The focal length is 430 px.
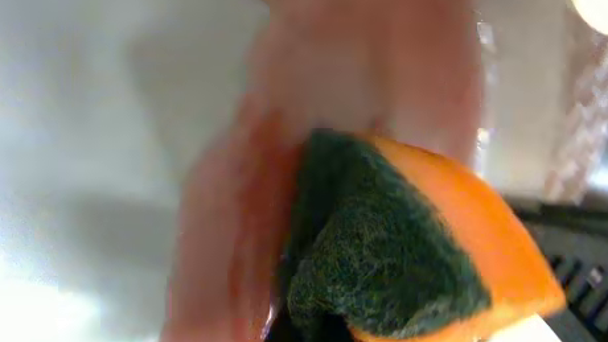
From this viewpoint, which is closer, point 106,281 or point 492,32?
point 106,281

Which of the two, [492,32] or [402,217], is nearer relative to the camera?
[402,217]

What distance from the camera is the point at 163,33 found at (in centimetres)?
7.2

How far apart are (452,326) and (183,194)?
0.056m

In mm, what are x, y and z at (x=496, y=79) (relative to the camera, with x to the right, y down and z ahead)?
(61, -29, 135)

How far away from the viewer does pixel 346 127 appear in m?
0.102

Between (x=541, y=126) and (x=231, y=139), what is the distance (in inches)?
5.28

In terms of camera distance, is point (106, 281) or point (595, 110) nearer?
point (106, 281)

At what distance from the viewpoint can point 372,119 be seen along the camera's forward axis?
0.349 ft

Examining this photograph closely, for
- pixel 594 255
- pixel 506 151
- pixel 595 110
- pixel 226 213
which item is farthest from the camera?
pixel 595 110

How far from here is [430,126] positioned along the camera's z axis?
12.3 cm

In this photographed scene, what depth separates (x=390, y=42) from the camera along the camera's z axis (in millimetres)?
102

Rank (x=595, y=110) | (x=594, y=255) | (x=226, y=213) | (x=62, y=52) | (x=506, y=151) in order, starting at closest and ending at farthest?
(x=62, y=52) → (x=226, y=213) → (x=594, y=255) → (x=506, y=151) → (x=595, y=110)

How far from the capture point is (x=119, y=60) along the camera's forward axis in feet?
0.229

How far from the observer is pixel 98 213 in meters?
0.077

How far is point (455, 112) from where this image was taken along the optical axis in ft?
0.421

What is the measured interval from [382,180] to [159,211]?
0.044m

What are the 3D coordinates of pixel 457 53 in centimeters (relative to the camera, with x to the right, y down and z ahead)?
(4.3, -3.3, 11.8)

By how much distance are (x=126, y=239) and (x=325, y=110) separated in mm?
49

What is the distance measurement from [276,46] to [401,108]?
4.2 centimetres

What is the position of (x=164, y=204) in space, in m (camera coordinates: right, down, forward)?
(-0.027, 0.006, 0.083)

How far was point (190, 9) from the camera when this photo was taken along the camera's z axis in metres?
0.073
